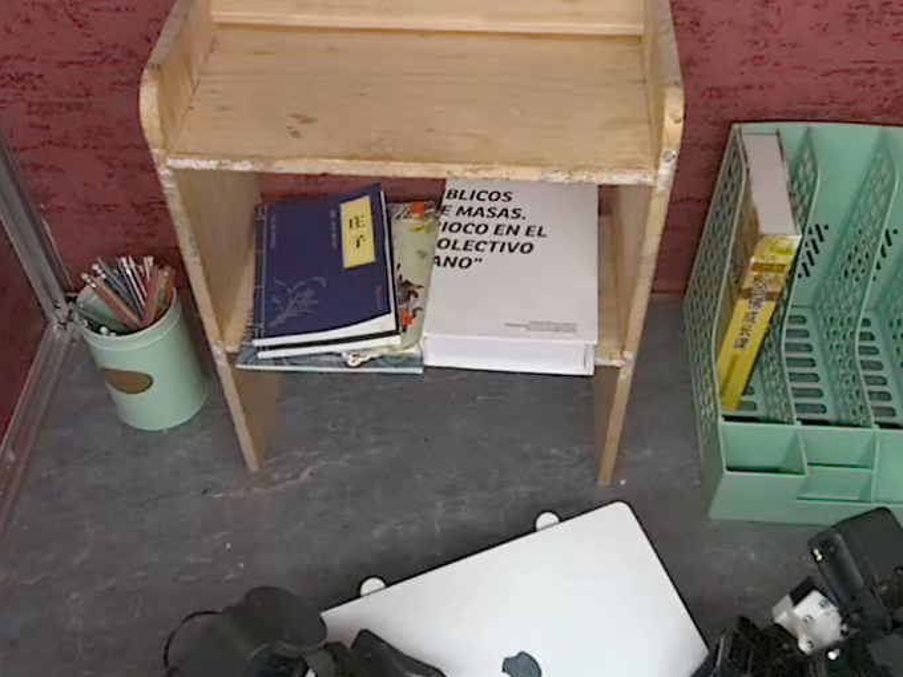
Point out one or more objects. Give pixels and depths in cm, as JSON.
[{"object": "yellow book", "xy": [740, 359], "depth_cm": 104.8}, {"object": "green pencil cup", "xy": [165, 390], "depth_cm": 106.6}]
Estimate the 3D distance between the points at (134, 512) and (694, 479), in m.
0.610
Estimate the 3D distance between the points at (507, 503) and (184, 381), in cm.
37.9
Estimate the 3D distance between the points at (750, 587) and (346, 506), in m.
0.432
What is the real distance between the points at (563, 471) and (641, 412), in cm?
13.3
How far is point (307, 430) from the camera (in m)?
1.100
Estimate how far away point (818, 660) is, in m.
0.699
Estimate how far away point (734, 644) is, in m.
0.730
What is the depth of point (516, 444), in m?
1.093
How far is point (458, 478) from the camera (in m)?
1.067
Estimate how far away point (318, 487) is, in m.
1.055
